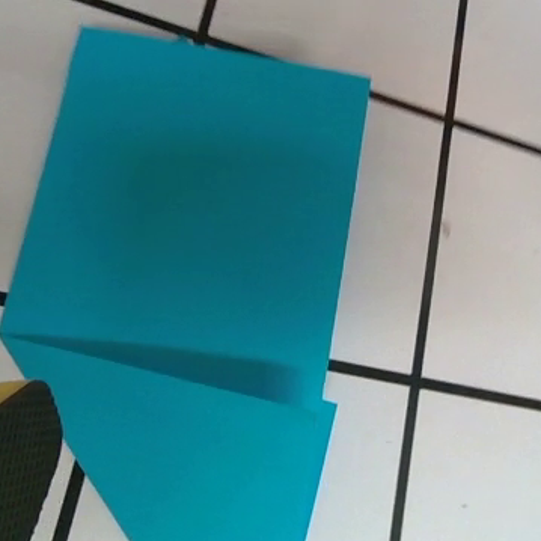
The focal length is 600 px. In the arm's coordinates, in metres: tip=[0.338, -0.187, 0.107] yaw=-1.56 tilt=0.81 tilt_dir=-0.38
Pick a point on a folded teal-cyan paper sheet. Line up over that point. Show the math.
Folded teal-cyan paper sheet: at (195, 326)
Going straight down, the gripper lands at: (229, 388)
Gap right in the picture ~ -0.011 m
Gap up in the picture ~ 0.017 m
Picture right, in the arm's axes = (cos(yaw), sin(yaw)) = (cos(-1.56), sin(-1.56)) = (0.011, -1.000)
Picture up, in the arm's axes = (-sin(yaw), cos(yaw)) = (1.000, 0.011)
Move = gap right * picture right + gap up * picture up = -0.011 * (0.011, -1.000) + 0.017 * (1.000, 0.011) = (0.017, 0.011) m
New position = tip + move = (0.338, -0.187) + (0.017, 0.011) = (0.355, -0.176) m
Length of the move = sqrt(0.017**2 + 0.011**2) = 0.02025 m
Lined up to begin with (within 0.02 m)? 0.02025 >= 0.02, so no
